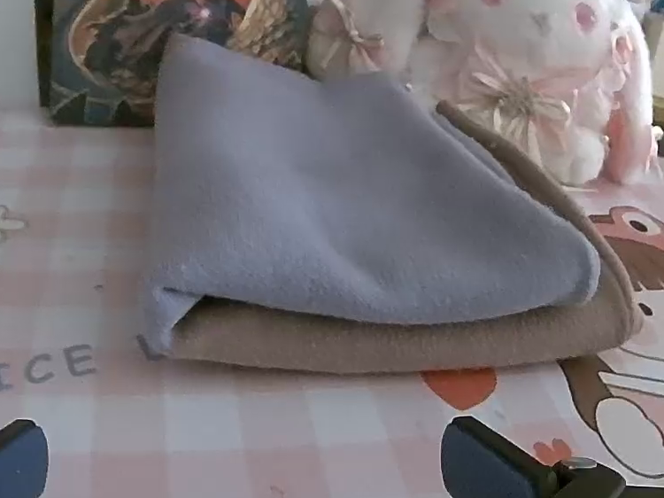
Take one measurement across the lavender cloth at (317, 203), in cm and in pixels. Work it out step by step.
True size: about 16.1 cm
Edges: (154, 194), (564, 219)
Size in pixels = sqrt((564 - 154)^2 + (219 - 194)^2) = 411 px
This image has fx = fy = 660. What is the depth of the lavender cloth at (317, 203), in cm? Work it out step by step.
Depth = focal length * true size / size in pixels = 660 * 16.1 / 411 = 25.9 cm
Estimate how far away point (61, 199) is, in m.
0.35
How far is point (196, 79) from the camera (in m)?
0.34
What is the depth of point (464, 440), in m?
0.12
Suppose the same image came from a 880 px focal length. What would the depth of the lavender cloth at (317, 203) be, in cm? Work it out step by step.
Depth = focal length * true size / size in pixels = 880 * 16.1 / 411 = 34.5 cm
